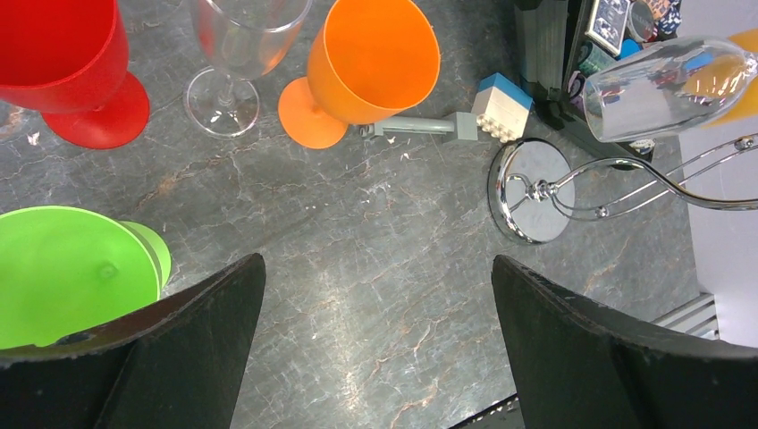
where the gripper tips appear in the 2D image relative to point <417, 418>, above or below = above
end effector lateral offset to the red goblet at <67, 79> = left 144 millimetres
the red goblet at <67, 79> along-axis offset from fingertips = 81 millimetres
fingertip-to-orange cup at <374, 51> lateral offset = left 5 millimetres
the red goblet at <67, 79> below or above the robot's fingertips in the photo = above
